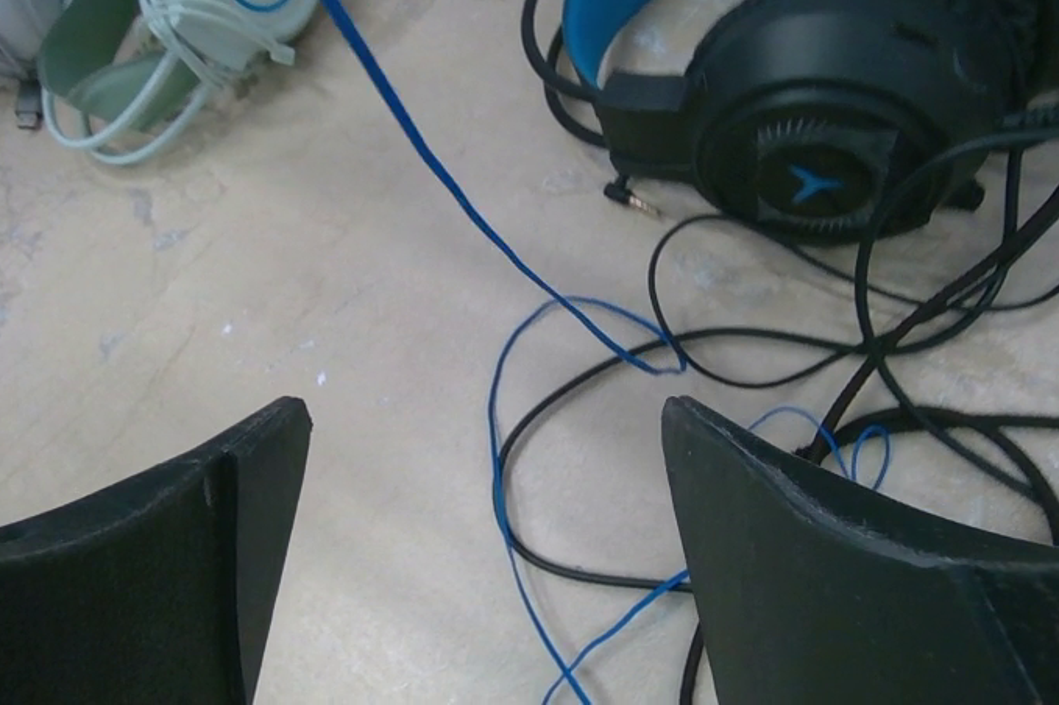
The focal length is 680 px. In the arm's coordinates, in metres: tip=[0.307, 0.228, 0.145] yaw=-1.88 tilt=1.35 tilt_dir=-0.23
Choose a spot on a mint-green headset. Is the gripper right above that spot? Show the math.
Mint-green headset: at (192, 3)
Where the gripper would land: (606, 517)
Offset right in the picture ~ -0.186 m
Offset up in the picture ~ 0.269 m
Picture right, in the arm's axes = (cos(yaw), sin(yaw)) = (cos(-1.88), sin(-1.88)) = (-0.304, -0.953)
Picture up, in the arm's axes = (-sin(yaw), cos(yaw)) = (0.953, -0.304)
Move = offset right * picture right + offset up * picture up = -0.186 * (-0.304, -0.953) + 0.269 * (0.953, -0.304) = (0.313, 0.095) m
Goal = tip + move = (0.307, 0.228) + (0.313, 0.095) = (0.620, 0.323) m
Distance to move = sqrt(0.313**2 + 0.095**2) = 0.327 m
Lined up (within 0.02 m)? 0.327 >= 0.02, so no
